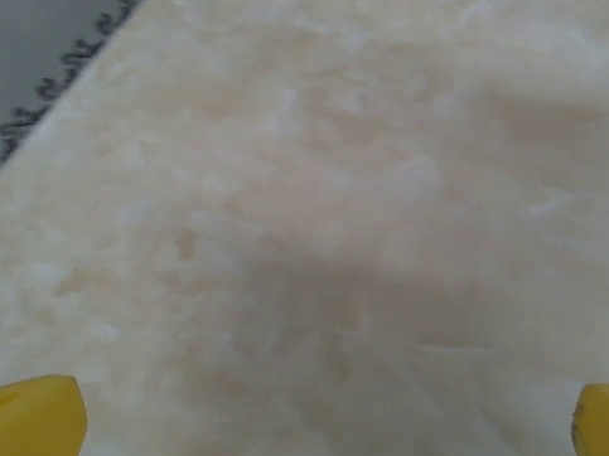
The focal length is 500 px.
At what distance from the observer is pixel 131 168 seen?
0.22 meters

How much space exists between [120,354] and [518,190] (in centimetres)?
15.7

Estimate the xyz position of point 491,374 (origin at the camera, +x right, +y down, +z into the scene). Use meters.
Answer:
(0.058, 0.046, 0.153)

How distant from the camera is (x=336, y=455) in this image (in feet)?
0.50

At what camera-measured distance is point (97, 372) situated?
179 mm

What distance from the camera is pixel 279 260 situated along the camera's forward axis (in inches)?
7.31

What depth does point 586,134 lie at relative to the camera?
0.605 ft

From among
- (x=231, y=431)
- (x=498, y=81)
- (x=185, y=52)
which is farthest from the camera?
(x=185, y=52)

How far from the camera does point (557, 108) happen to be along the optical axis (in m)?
0.19

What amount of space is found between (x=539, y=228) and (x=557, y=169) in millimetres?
26

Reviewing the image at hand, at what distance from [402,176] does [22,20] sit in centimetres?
23.3

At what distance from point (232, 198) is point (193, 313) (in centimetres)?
4.9

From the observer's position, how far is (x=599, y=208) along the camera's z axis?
0.17 meters

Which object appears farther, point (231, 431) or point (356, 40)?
point (356, 40)

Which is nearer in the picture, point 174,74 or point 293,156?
point 293,156

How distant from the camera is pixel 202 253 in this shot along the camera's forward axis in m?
0.19

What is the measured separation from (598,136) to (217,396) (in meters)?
0.17

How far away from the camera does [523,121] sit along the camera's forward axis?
0.631 ft

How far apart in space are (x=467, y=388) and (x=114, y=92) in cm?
20.7

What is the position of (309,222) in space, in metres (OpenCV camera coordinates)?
(0.002, -0.002, 0.190)

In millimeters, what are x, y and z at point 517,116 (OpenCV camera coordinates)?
(85, -45, 194)

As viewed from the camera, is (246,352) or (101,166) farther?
(101,166)

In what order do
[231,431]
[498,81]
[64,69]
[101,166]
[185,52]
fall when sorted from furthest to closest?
[64,69]
[185,52]
[101,166]
[498,81]
[231,431]
